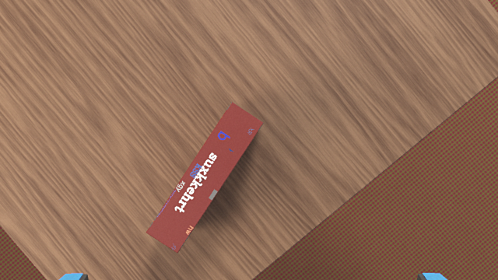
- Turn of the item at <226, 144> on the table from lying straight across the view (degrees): 57 deg
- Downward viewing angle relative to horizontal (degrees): 88 deg
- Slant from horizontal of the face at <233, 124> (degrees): 0 deg
